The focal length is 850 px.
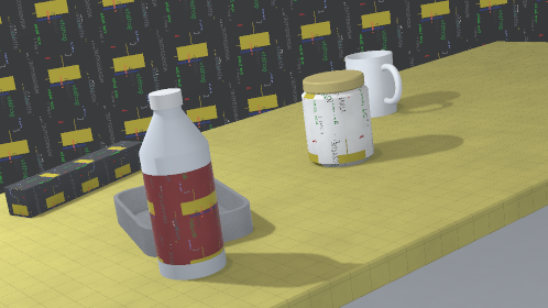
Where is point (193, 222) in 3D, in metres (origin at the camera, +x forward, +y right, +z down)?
(0.768, -0.074, 0.063)

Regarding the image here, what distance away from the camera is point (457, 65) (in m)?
1.62

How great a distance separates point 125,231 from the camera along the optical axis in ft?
3.05

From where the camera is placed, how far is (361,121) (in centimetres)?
106.5

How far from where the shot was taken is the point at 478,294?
2.61m

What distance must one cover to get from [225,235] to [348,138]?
26.3 centimetres

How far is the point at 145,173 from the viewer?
30.23 inches

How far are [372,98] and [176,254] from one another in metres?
0.60

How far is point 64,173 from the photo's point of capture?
1071 millimetres

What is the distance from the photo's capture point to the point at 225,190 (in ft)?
3.10

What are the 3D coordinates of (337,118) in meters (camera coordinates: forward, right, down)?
(1.053, 0.077, -0.044)

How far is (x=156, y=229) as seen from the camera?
780 mm
